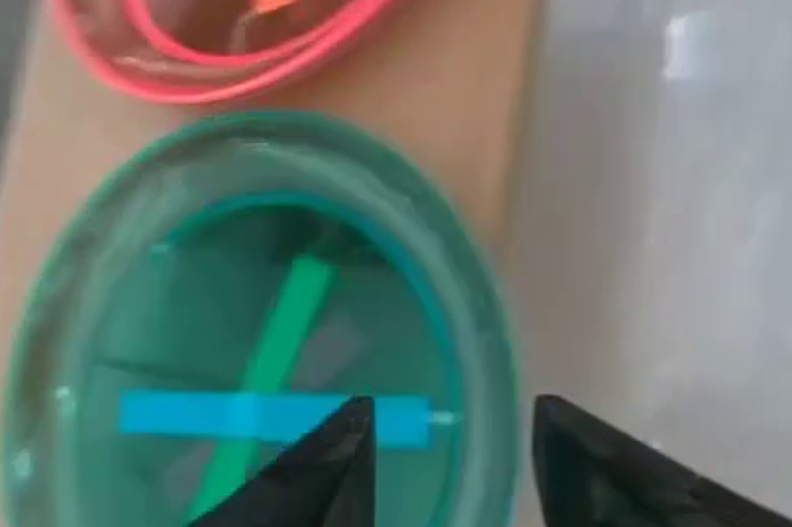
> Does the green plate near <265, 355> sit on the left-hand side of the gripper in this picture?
yes
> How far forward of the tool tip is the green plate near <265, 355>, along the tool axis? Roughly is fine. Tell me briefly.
About 6 centimetres along the axis.
